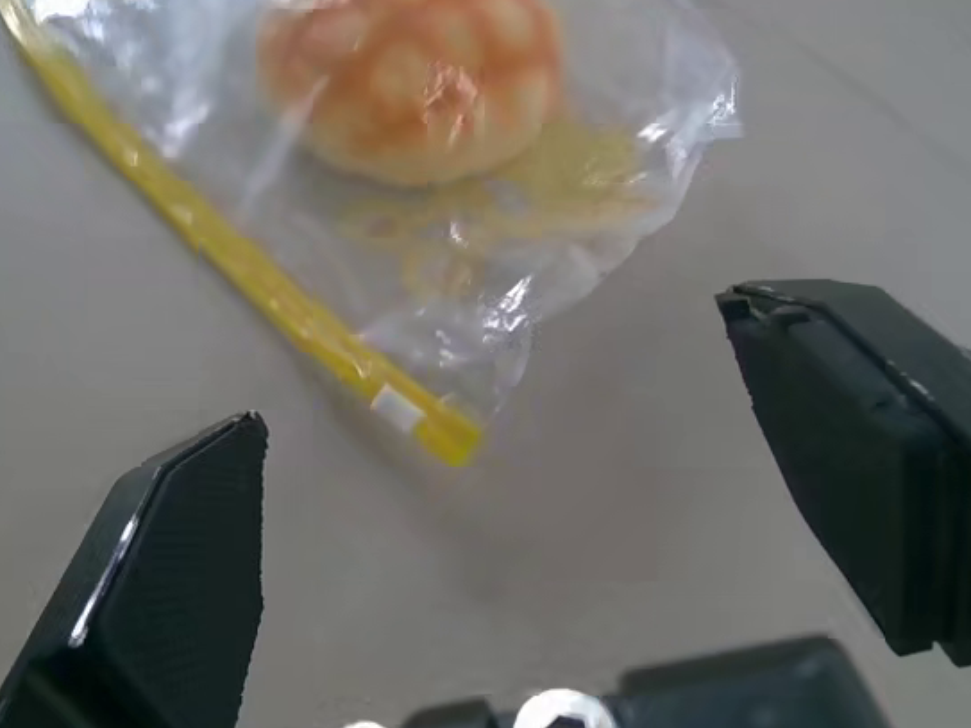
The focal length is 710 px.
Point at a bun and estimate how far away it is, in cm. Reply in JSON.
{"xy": [412, 50], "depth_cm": 17.6}
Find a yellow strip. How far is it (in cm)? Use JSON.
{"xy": [242, 263], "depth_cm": 17.4}
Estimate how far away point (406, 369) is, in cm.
16.3
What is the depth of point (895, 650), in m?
0.066
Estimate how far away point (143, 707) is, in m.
0.064
